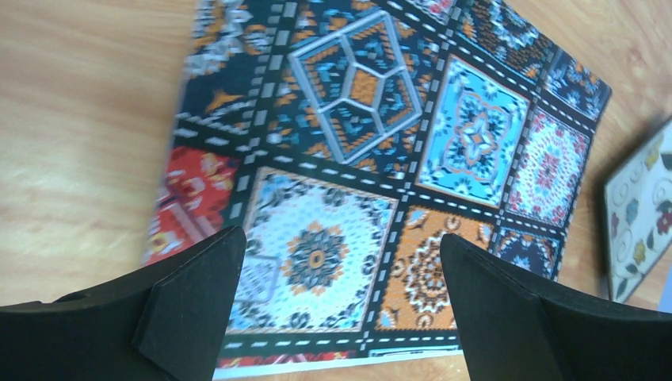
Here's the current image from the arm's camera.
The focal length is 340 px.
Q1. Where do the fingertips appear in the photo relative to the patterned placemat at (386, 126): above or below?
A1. below

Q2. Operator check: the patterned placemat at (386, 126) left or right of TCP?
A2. right

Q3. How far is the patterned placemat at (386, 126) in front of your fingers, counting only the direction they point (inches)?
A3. 4.2in

